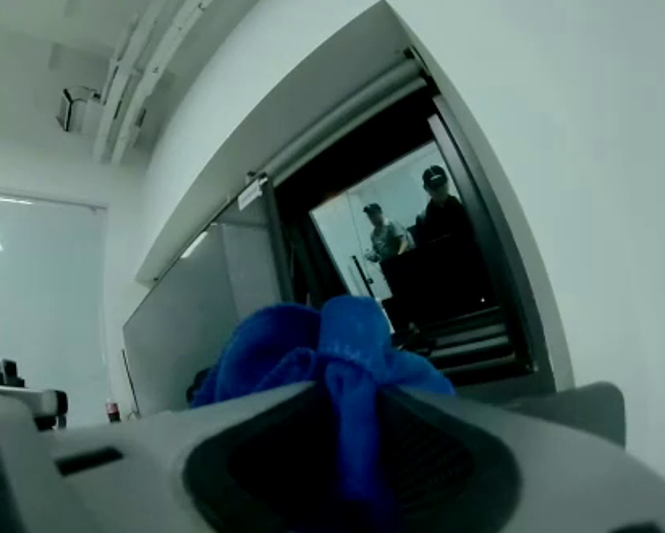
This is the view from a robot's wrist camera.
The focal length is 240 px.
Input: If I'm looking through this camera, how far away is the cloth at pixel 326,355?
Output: Roughly 107mm.
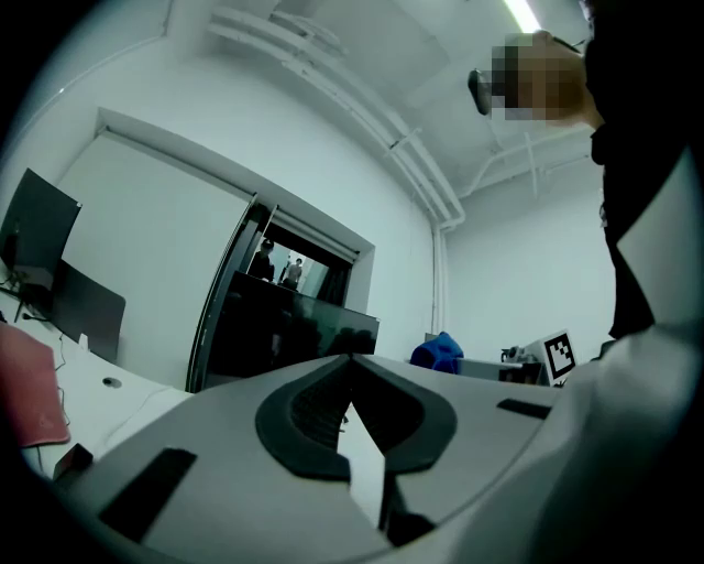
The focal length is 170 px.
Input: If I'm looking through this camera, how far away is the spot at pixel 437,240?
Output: Roughly 2019mm.
